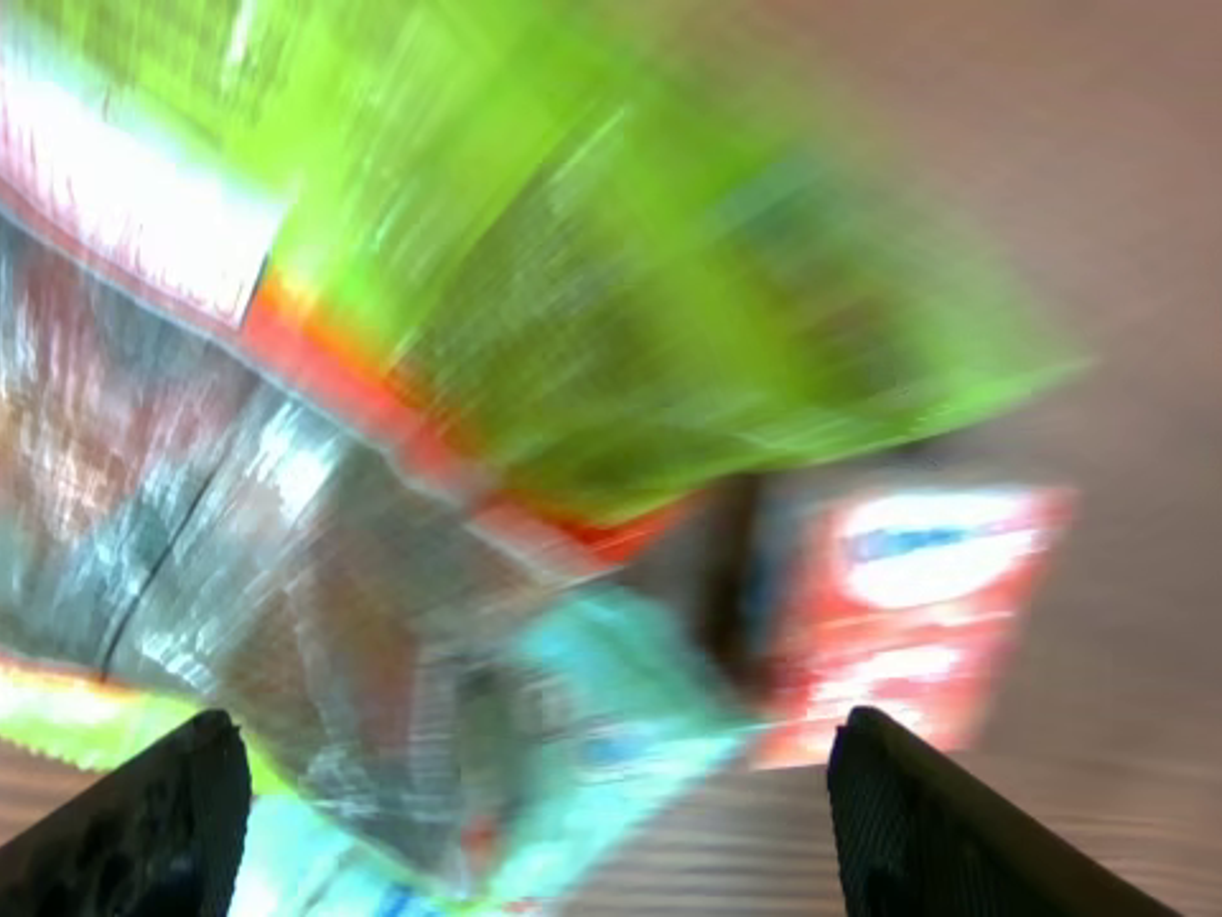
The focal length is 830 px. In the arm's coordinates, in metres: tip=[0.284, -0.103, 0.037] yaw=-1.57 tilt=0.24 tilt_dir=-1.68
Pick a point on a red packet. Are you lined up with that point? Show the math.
Red packet: pixel (912, 574)
Spot straight below the gripper: (466, 516)
Error right in the image ~ 0.096 m
Error up in the image ~ -0.028 m
Image right, in the arm's axes = (cos(yaw), sin(yaw)) = (cos(-1.57), sin(-1.57)) = (0.001, -1.000)
Image up, in the arm's axes = (-sin(yaw), cos(yaw)) = (1.000, 0.001)
Move = error right * image right + error up * image up = 0.096 * (0.001, -1.000) + (-0.028) * (1.000, 0.001) = (-0.028, -0.096) m
Goal = tip + move = (0.284, -0.103) + (-0.028, -0.096) = (0.256, -0.199) m
Length of the move = sqrt((-0.028)**2 + (-0.096)**2) = 0.100 m
Lined up (within 0.02 m)? 0.100 >= 0.02, so no
